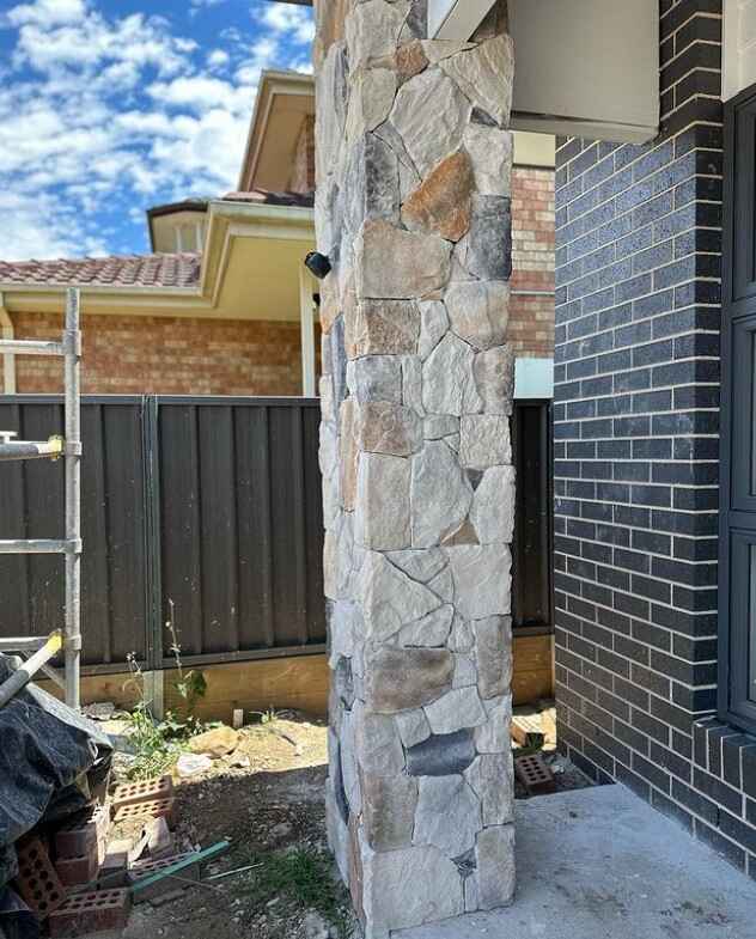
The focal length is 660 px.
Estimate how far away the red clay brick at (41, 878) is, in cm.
211.3
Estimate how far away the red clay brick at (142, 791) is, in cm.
278.8
